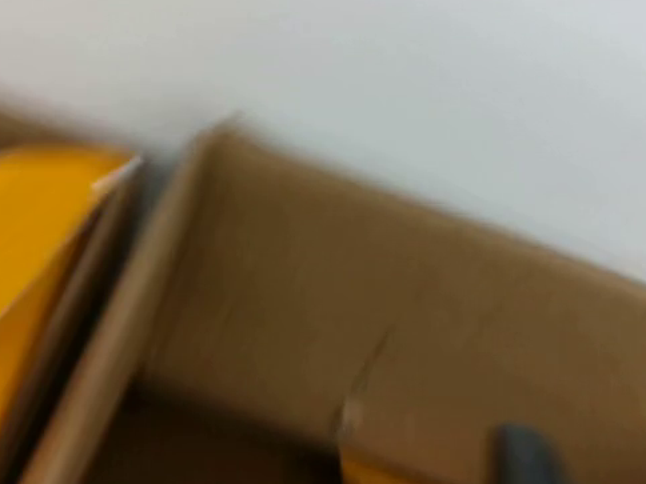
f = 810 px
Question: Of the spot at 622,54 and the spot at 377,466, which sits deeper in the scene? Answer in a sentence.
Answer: Of the spot at 622,54 and the spot at 377,466, the camera is farther from the spot at 377,466.

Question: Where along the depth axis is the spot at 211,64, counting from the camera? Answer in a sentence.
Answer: The camera is separated from the spot at 211,64 by 9.5 inches.

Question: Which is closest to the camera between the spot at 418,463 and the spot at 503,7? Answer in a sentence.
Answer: Comparing the spot at 418,463 with the spot at 503,7, the nearer to the camera is the spot at 503,7.

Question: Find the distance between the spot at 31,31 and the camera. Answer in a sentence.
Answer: From the lens, the spot at 31,31 is about 9.5 inches away.

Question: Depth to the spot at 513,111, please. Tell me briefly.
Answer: The camera depth at the spot at 513,111 is 9.3 inches.

